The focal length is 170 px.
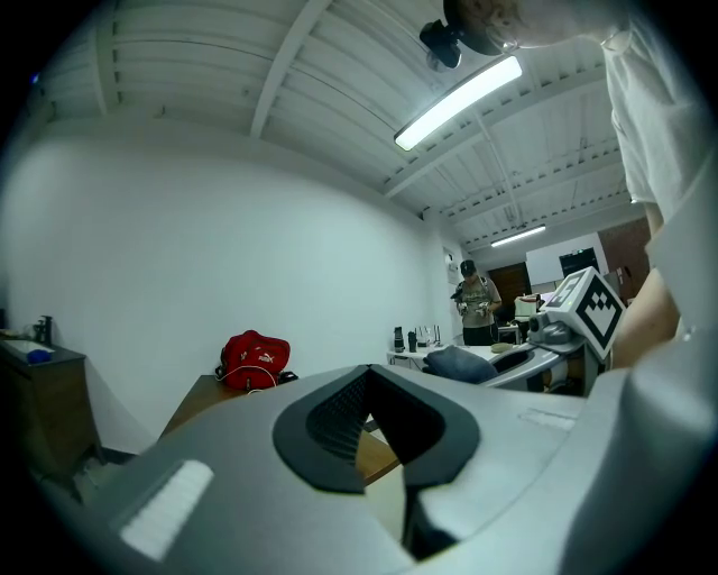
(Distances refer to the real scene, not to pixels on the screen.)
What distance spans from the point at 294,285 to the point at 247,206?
74.1 cm

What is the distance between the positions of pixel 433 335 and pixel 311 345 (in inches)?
45.65

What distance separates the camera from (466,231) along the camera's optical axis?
138.84 inches

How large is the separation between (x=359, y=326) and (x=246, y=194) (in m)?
1.480

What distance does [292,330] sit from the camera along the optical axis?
1153mm

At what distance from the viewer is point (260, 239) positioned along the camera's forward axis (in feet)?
3.718

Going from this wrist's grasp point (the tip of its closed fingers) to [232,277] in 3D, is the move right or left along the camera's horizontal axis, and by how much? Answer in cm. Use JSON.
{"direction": "left", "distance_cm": 88.5}

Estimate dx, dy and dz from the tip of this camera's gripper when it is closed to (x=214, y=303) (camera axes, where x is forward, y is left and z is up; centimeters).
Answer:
(76.3, 95.6, -7.1)

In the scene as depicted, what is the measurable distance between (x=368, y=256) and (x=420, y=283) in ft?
3.062

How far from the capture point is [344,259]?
62.18 inches

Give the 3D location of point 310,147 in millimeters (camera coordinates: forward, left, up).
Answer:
(1577, 611, 1556)

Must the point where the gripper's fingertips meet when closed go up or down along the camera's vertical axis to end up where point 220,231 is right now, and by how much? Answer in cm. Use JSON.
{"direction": "up", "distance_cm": 42.2}

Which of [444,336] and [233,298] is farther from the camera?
[444,336]

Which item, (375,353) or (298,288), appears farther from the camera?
(375,353)

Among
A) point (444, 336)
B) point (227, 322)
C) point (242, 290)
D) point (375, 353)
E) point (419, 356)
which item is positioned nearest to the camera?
point (227, 322)

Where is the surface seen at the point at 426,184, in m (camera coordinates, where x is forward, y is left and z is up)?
(2.241, -0.940, 1.489)

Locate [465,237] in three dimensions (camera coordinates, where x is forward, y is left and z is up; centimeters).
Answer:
(378.7, -251.5, 116.5)

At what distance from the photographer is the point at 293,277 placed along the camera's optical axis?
1239 millimetres

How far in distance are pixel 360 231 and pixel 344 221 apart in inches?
8.17

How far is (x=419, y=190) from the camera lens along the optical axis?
93.50 inches

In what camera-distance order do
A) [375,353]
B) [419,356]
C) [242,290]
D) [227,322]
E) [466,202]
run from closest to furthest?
1. [227,322]
2. [242,290]
3. [419,356]
4. [375,353]
5. [466,202]

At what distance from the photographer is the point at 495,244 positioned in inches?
122.27

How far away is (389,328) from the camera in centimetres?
174.4

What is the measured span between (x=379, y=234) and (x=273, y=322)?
1.494 m

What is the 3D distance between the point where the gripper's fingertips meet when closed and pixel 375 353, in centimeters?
157.9

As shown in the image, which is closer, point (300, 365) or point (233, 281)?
point (233, 281)

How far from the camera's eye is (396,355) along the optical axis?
61.80 inches
